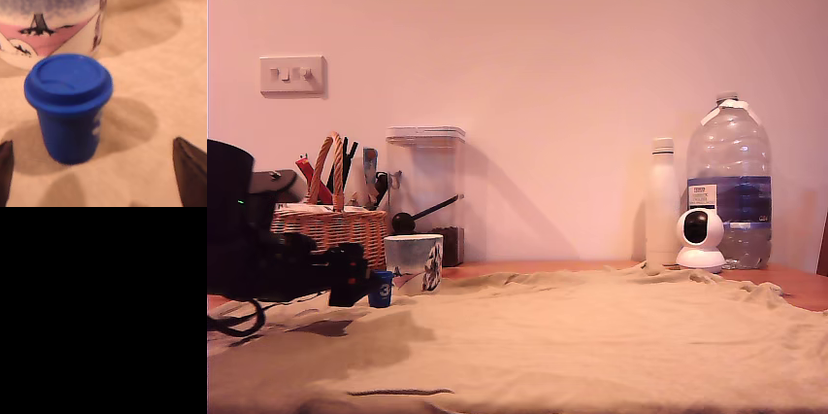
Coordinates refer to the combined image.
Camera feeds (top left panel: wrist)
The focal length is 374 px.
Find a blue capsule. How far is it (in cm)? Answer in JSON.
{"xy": [68, 108], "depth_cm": 13.7}
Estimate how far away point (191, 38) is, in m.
0.24
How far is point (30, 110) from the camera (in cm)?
19.0
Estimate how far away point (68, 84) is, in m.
0.14
